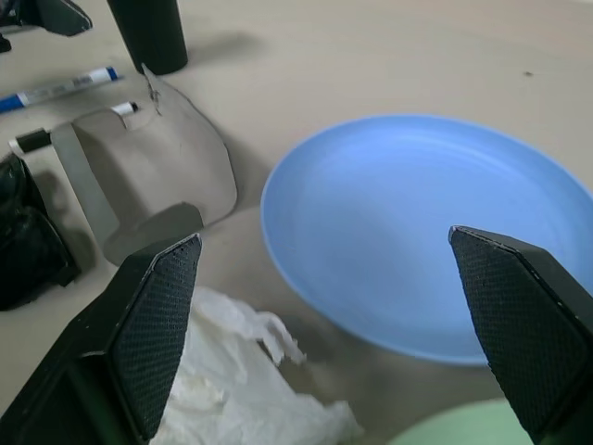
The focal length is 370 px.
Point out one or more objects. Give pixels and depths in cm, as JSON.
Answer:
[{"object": "blue-capped marker", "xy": [57, 87], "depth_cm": 40.8}]

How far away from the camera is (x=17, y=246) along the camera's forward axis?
0.719 ft

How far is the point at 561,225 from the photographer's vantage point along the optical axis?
217 mm

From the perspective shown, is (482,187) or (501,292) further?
(482,187)

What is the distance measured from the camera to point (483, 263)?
0.086 meters

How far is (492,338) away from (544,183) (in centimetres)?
21.0

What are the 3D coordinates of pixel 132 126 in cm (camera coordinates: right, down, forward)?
(-15.3, -9.1, 34.9)

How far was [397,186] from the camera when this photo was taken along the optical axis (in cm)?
25.7

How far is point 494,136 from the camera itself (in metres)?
0.276

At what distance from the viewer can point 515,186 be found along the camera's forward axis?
0.246 m

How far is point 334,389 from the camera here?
0.161 meters

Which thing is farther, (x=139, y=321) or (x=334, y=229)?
(x=334, y=229)

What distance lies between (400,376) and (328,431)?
0.041m

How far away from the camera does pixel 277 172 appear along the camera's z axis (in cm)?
24.1

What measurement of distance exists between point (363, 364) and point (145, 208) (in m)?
0.183

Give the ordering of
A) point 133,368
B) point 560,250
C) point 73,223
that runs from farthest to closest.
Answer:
point 73,223
point 560,250
point 133,368

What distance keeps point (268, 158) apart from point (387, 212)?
110 mm

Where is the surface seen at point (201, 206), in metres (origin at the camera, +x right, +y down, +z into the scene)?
(-0.064, -0.011, 0.259)
